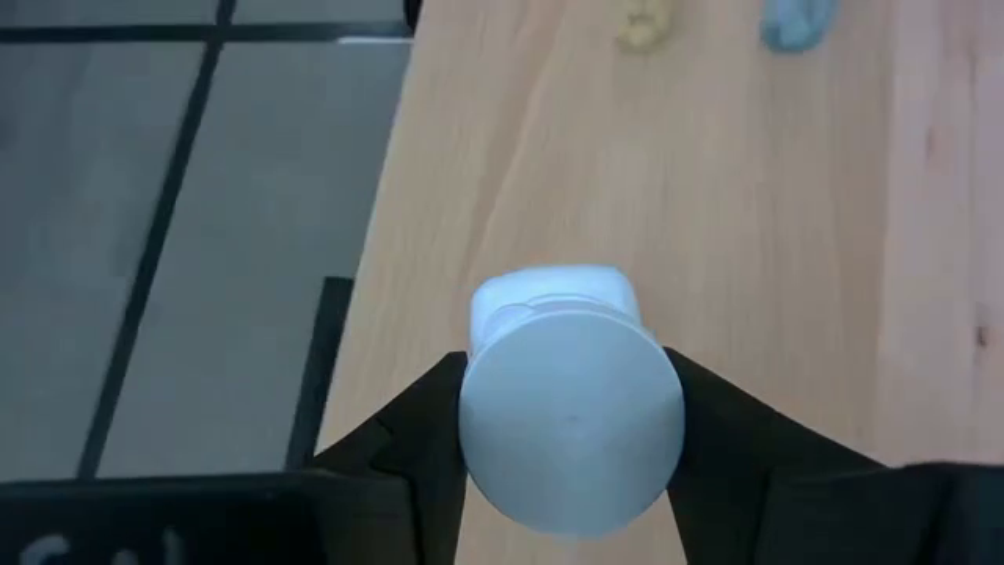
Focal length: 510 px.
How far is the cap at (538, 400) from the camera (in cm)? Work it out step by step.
Physical size ≈ 3.7 cm
Endpoints: (460, 400), (683, 400)
Apparent size = 683 - 460 = 223 px
Depth = focal length * physical size / apparent size = 510 * 3.7 / 223 = 8.5 cm
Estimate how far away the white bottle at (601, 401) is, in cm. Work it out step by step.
Physical size ≈ 3.7 cm
Endpoints: (460, 401), (683, 401)
Apparent size = 683 - 460 = 223 px
Depth = focal length * physical size / apparent size = 510 * 3.7 / 223 = 8.5 cm
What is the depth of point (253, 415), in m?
1.285
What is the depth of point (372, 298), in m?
0.215
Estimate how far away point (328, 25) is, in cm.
150.9
